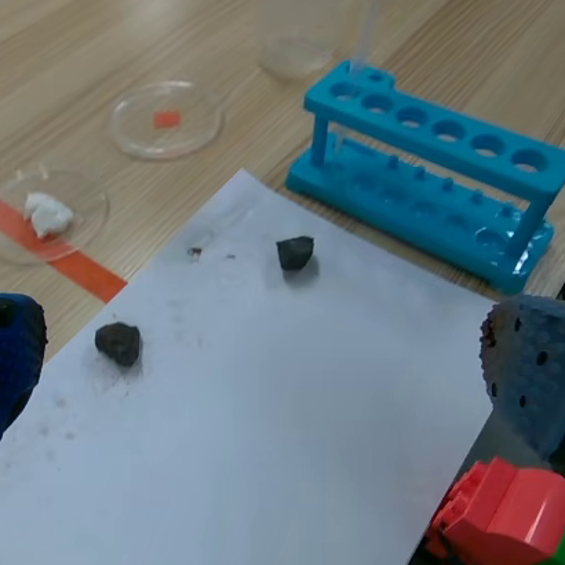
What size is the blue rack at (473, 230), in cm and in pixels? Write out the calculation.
Actual size ~ 15.9 cm
Opposite edges: (315, 126), (553, 229)
Apparent size = sqrt((553 - 315)**2 + (229 - 126)**2) = 259 px
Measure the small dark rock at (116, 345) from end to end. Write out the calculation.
Actual size ~ 2.4 cm
Opposite edges: (95, 345), (139, 345)
Apparent size = 139 - 95 = 44 px
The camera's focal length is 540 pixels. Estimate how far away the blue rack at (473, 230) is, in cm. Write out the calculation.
Depth = focal length * actual size / apparent size = 540 * 15.9 / 259 = 33.2 cm
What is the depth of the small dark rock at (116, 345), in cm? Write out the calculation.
Depth = focal length * actual size / apparent size = 540 * 2.4 / 44 = 29.5 cm
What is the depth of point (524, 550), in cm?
20.0
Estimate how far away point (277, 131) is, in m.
0.42
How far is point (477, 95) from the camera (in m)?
0.43
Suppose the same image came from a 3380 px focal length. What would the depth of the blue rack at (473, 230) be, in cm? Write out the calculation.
Depth = focal length * actual size / apparent size = 3380 * 15.9 / 259 = 207.5 cm
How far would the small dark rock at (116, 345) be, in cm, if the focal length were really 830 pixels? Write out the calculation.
Depth = focal length * actual size / apparent size = 830 * 2.4 / 44 = 45.3 cm
